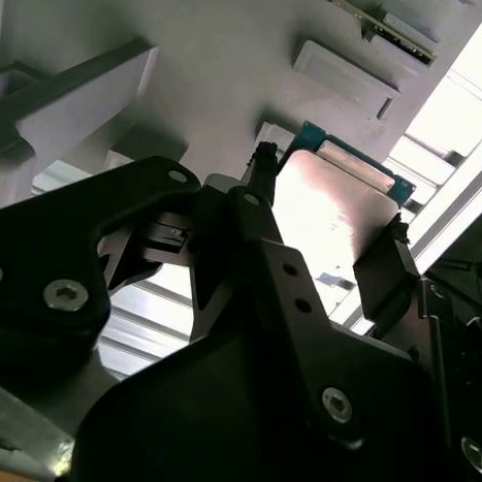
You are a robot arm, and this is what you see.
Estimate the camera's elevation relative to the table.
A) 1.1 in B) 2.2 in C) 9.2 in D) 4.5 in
C)
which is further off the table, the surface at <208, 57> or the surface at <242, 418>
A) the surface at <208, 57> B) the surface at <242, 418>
B)
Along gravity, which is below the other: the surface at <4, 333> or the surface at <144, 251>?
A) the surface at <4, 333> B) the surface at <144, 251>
B)
